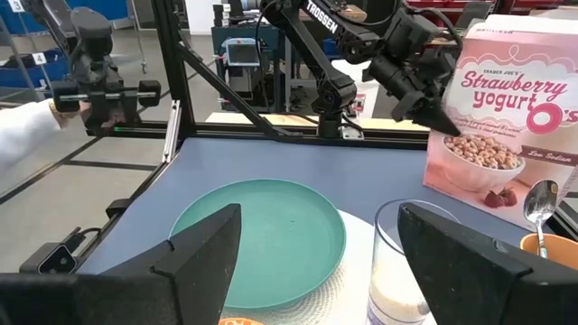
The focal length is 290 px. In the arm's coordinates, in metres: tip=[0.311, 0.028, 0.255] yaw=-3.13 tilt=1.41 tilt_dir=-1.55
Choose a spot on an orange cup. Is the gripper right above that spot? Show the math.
Orange cup: at (561, 246)
Where the gripper would land: below the image
Offset right in the image ≈ 0.283 m
Offset up in the image ≈ 0.139 m
Image right, in the arm's axes = (cos(yaw), sin(yaw)) = (cos(-3.13), sin(-3.13)) = (-1.000, -0.012)
Image up, in the arm's axes = (-sin(yaw), cos(yaw)) = (0.012, -1.000)
Move = offset right * image right + offset up * image up = 0.283 * (-1.000, -0.012) + 0.139 * (0.012, -1.000) = (-0.281, -0.142) m
New position = tip + move = (0.311, 0.028) + (-0.281, -0.142) = (0.030, -0.114) m
Distance to move = sqrt((-0.281)^2 + (-0.142)^2) = 0.315 m
Lined up (within 0.02 m)? 0.315 >= 0.02, so no
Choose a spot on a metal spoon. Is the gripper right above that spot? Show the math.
Metal spoon: at (543, 194)
Where the gripper would land: below the image
Offset right in the image ≈ 0.261 m
Offset up in the image ≈ 0.165 m
Image right, in the arm's axes = (cos(yaw), sin(yaw)) = (cos(-3.13), sin(-3.13)) = (-1.000, -0.012)
Image up, in the arm's axes = (-sin(yaw), cos(yaw)) = (0.012, -1.000)
Move = offset right * image right + offset up * image up = 0.261 * (-1.000, -0.012) + 0.165 * (0.012, -1.000) = (-0.259, -0.168) m
New position = tip + move = (0.311, 0.028) + (-0.259, -0.168) = (0.052, -0.140) m
Distance to move = sqrt((-0.259)^2 + (-0.168)^2) = 0.309 m
Lined up (within 0.02 m)? 0.309 >= 0.02, so no
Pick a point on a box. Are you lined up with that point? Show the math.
Box: at (510, 100)
Where the gripper would land: below the image
Offset right in the image ≈ 0.307 m
Offset up in the image ≈ 0.317 m
Image right, in the arm's axes = (cos(yaw), sin(yaw)) = (cos(-3.13), sin(-3.13)) = (-1.000, -0.012)
Image up, in the arm's axes = (-sin(yaw), cos(yaw)) = (0.012, -1.000)
Move = offset right * image right + offset up * image up = 0.307 * (-1.000, -0.012) + 0.317 * (0.012, -1.000) = (-0.303, -0.321) m
New position = tip + move = (0.311, 0.028) + (-0.303, -0.321) = (0.008, -0.293) m
Distance to move = sqrt((-0.303)^2 + (-0.321)^2) = 0.441 m
Lined up (within 0.02 m)? 0.441 >= 0.02, so no
